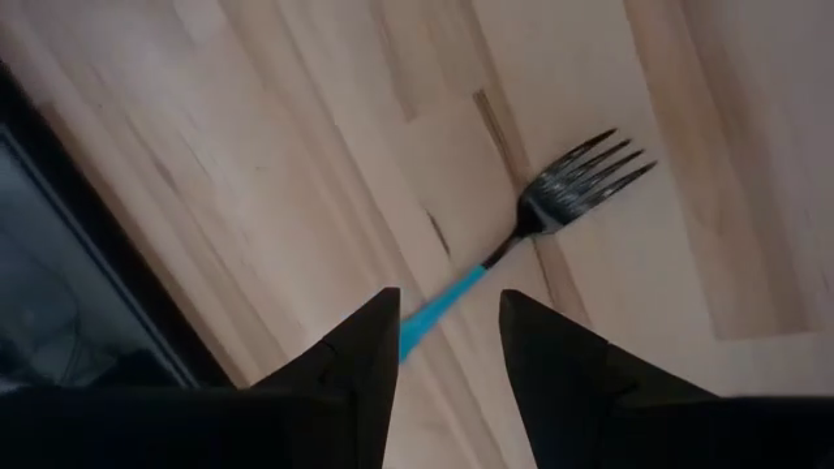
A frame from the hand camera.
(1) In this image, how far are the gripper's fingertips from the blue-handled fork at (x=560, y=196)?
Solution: 2.9in
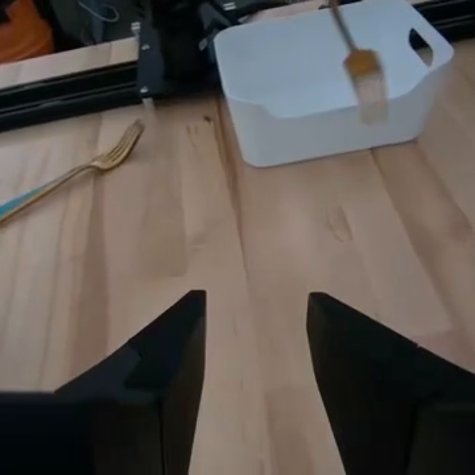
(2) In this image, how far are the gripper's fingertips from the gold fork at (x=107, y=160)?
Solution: 15.3in
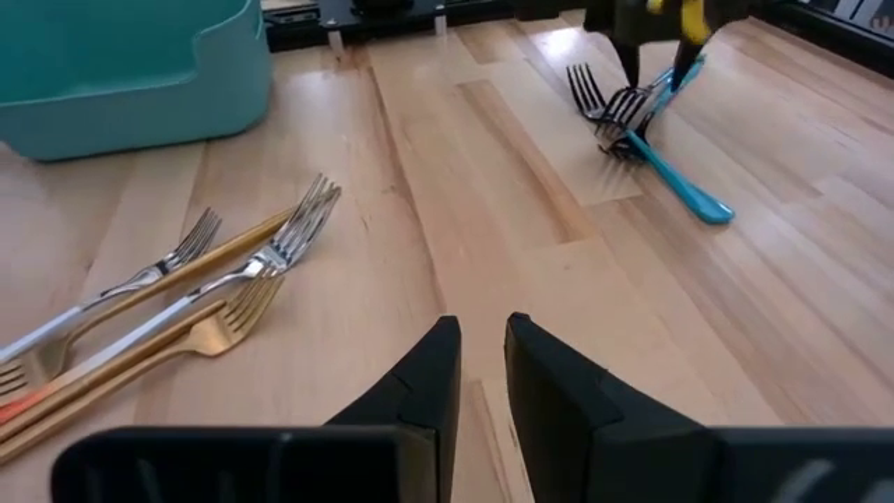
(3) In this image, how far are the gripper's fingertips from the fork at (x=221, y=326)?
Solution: 6.2in
